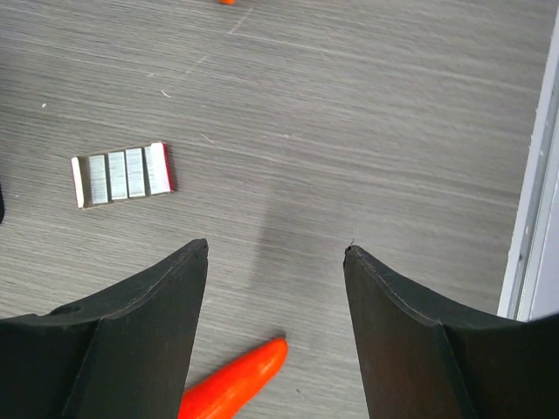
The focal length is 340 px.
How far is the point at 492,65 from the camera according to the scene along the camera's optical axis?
0.260 metres

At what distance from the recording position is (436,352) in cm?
6.2

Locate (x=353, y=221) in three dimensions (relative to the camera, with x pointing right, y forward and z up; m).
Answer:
(0.054, 0.257, -0.009)

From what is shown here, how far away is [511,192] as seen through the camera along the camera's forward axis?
257 millimetres

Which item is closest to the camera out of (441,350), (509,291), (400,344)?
(441,350)

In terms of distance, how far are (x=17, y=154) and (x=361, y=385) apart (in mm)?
315

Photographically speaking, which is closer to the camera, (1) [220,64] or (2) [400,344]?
(2) [400,344]

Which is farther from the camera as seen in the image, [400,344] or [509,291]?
[509,291]

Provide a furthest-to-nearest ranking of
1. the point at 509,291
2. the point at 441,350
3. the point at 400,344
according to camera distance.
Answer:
1. the point at 509,291
2. the point at 400,344
3. the point at 441,350

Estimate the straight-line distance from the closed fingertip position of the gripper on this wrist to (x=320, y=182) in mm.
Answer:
120

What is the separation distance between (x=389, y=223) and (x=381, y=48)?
13.4cm

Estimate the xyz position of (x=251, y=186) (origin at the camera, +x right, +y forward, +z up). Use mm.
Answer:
(-22, 259, 17)

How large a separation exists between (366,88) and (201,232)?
16.7 cm

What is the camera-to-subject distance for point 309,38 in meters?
0.263

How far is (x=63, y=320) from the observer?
6.2cm

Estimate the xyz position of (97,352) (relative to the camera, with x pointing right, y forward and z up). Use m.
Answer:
(-0.033, 0.060, -0.026)

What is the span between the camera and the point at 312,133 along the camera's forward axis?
0.260m

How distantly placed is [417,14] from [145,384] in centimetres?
29.9

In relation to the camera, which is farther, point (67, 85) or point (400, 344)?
point (67, 85)

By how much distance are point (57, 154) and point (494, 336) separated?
30.1cm

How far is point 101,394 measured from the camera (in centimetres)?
6.6

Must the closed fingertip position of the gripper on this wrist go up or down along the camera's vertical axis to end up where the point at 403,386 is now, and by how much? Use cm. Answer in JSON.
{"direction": "down", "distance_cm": 2.3}

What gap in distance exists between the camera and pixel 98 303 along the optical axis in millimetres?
81

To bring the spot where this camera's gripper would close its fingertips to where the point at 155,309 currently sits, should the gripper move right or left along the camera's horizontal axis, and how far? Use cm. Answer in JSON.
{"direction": "left", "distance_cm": 3.0}

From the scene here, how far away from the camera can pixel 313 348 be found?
0.831 feet

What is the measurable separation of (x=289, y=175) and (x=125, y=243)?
135 mm

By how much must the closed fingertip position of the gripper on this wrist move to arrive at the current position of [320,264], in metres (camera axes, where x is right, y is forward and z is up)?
(0.033, 0.106, -0.023)
